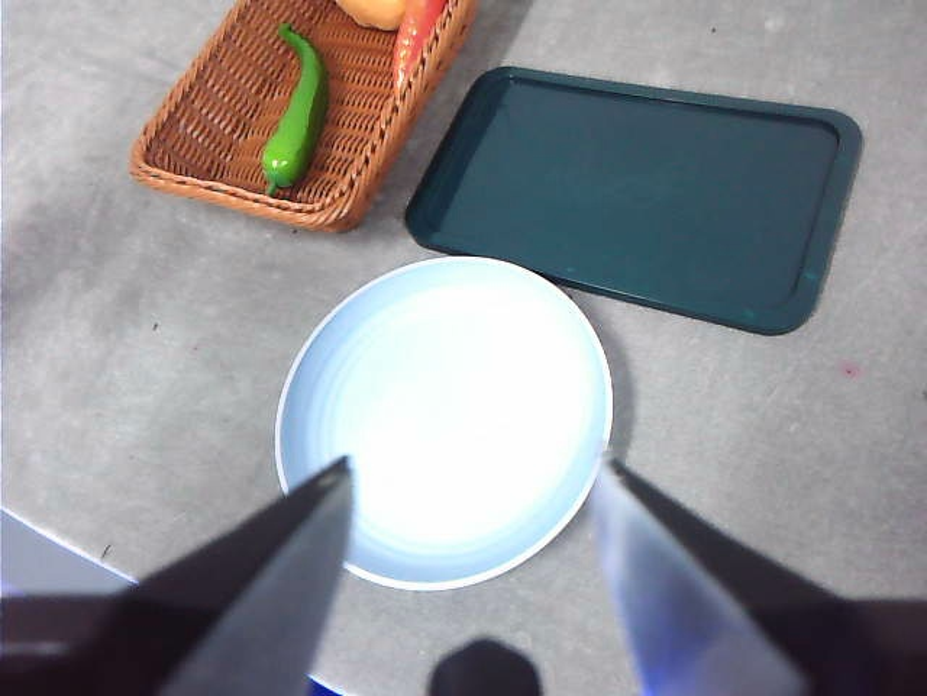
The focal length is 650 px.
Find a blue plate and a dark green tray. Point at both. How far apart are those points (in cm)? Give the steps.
Blue plate: pixel (449, 415), depth: about 39.0 cm
Dark green tray: pixel (638, 197), depth: about 41.9 cm
Difference in the image plane: about 18.1 cm
Depth difference = 41.9 - 39.0 = 2.9 cm
Straight-line distance = sqrt(difference in the image plane^2 + depth difference^2) = sqrt(18.1^2 + 2.9^2) = 18.3 cm
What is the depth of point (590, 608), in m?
0.330
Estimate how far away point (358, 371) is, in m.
0.418
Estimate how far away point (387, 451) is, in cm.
38.9
